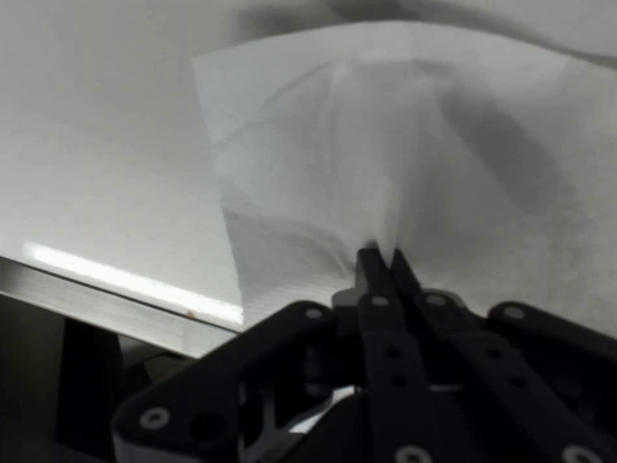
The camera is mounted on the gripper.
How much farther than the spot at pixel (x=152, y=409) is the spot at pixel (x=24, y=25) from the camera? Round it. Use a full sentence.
The distance from the camera to the spot at pixel (x=24, y=25) minus the distance to the spot at pixel (x=152, y=409) comes out to 0.10 meters.
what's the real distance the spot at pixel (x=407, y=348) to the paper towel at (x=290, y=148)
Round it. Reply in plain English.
Straight-line distance, the spot at pixel (x=407, y=348) to the paper towel at (x=290, y=148): 0.09 meters.
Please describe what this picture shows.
A black robotic gripper pinches a thin white sheet, resembling a paper towel or cloth, above a pale surface with a metallic edge.
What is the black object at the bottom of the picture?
It is a black mechanical gripper with jointed fingers.
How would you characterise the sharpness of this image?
Somewhat soft and slightly blurry.
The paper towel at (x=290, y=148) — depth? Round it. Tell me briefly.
The paper towel at (x=290, y=148) sits 0.17 meters from the camera.
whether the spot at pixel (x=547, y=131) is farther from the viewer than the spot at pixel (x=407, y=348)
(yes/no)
Yes.
